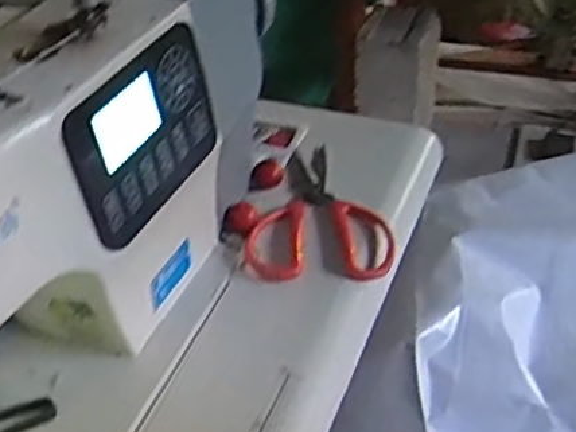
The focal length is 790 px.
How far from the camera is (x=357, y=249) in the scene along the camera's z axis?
2.225 ft

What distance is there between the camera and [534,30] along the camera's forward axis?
221.6cm

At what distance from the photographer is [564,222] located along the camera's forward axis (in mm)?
961

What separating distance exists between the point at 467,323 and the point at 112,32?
50.6 centimetres

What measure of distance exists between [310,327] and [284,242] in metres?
0.09

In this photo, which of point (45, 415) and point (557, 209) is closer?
point (45, 415)

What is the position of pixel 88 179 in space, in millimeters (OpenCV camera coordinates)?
(-123, -22, 477)

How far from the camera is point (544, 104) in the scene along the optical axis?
7.042ft

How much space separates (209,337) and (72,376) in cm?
10.5

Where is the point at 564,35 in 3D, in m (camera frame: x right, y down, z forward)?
(0.694, -0.455, 2.023)

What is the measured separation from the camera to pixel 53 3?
0.52 m

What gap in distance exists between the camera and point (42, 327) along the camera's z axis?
603mm

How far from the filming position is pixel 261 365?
57.6 centimetres

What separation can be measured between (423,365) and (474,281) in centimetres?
11.7

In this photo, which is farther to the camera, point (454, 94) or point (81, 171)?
point (454, 94)

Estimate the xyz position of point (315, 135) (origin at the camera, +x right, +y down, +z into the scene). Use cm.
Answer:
(2.9, -8.6, 84.4)

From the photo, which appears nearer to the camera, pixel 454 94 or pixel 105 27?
pixel 105 27

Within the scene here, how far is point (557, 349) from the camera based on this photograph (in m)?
0.87

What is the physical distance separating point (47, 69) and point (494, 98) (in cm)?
184.7

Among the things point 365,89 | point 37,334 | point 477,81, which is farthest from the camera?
point 477,81

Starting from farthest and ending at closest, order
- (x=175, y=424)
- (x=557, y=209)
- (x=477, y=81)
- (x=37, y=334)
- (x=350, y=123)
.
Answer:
(x=477, y=81), (x=557, y=209), (x=350, y=123), (x=37, y=334), (x=175, y=424)

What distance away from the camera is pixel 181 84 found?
1.808 feet

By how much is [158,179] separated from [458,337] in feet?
1.39
